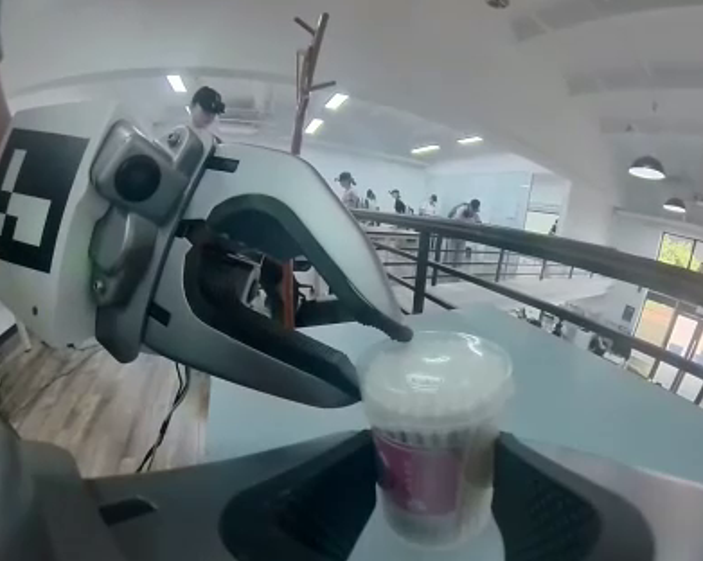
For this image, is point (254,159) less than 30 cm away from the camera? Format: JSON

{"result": true}

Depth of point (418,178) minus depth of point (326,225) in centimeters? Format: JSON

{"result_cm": 574.0}

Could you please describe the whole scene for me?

Two robotic grippers are at work over a pale tabletop, with one holding a clear plastic container and the other reaching towards its top. Behind them is a bright, white-walled indoor space with a dark railing overlooking a lower level. Several people, some wearing dark caps, can be seen in the background.

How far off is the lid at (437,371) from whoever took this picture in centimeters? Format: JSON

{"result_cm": 8.8}

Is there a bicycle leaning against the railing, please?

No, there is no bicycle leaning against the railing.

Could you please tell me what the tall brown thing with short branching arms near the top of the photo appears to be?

It appears to be a wooden coat stand.

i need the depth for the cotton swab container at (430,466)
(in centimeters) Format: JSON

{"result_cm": 7.2}

